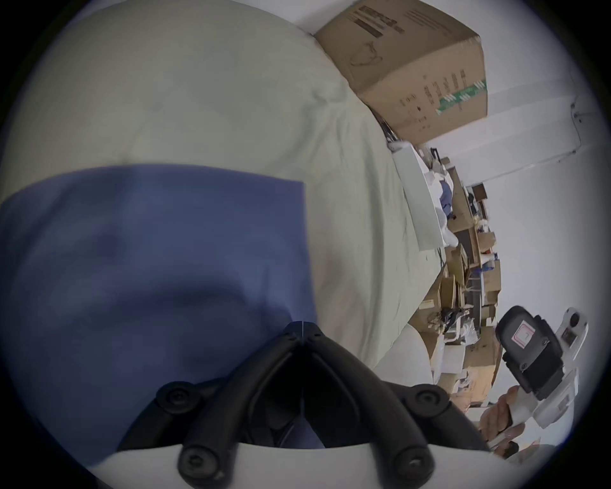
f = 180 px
the surface at [209, 144] observed depth:
4.3 in
depth to the surface at [223, 220]:
4.1 in
measured distance the surface at [246, 332] to the surface at [223, 220]:
2.8 in
